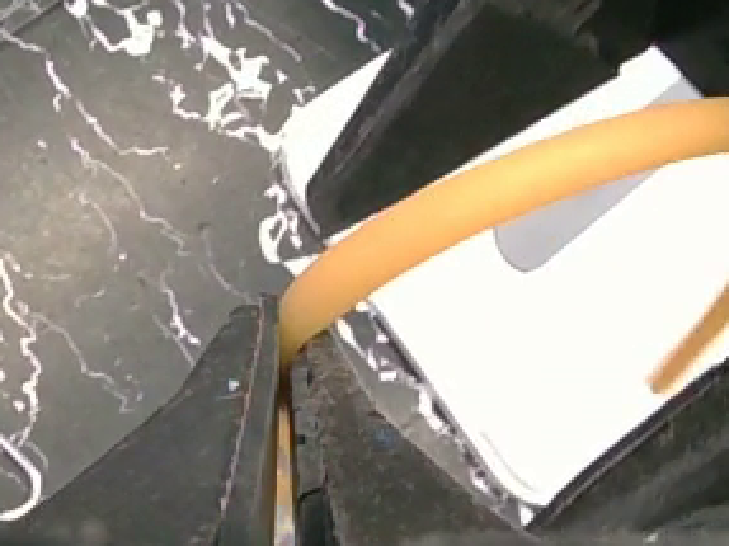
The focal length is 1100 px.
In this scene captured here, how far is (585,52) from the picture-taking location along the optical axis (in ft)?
0.683

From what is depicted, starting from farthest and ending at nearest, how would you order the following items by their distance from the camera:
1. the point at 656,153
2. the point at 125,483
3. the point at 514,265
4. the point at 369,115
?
1. the point at 514,265
2. the point at 369,115
3. the point at 656,153
4. the point at 125,483

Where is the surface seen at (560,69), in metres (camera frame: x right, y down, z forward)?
(0.037, -0.039, 0.209)

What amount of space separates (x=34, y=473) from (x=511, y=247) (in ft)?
0.766

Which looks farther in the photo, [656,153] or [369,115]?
[369,115]

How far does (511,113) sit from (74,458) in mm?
293

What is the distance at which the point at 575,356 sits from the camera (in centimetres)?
51.9

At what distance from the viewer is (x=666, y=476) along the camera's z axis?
15.7 cm

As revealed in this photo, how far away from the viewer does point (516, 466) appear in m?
0.501

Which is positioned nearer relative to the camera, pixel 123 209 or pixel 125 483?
pixel 125 483

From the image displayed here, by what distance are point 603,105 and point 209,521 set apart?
505 millimetres

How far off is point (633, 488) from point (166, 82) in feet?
1.205

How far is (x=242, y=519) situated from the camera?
3.09 inches

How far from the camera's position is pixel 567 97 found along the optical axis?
21.8 cm

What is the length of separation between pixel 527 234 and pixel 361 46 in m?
0.119

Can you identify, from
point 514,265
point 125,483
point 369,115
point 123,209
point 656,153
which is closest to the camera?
point 125,483

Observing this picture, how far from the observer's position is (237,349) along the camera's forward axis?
0.123m

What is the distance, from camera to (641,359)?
0.531m

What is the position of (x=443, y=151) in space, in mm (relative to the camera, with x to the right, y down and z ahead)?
(15, -23, 208)

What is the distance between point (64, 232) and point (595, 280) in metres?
0.247

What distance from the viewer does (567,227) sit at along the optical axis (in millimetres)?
529

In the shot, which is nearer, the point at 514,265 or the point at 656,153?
the point at 656,153

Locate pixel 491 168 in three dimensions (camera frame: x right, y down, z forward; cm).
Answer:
(1.5, -1.2, 12.8)
